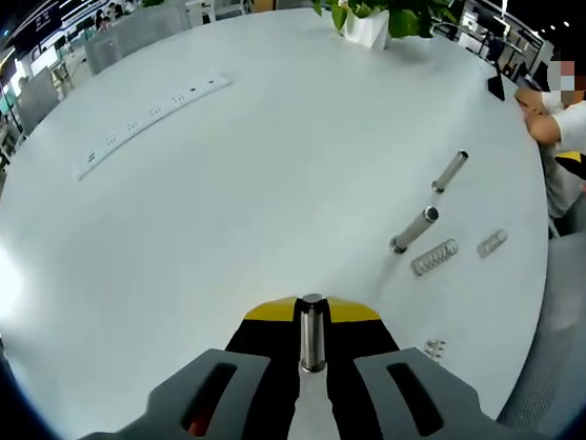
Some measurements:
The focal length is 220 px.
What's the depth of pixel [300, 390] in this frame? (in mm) around 126 mm
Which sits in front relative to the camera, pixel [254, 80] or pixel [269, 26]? pixel [254, 80]
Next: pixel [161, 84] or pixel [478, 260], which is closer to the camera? pixel [478, 260]
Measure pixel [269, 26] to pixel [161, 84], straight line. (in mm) around 440 mm
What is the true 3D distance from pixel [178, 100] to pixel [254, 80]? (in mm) around 127 mm
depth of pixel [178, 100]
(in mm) around 277 mm
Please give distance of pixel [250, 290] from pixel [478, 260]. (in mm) around 223 mm
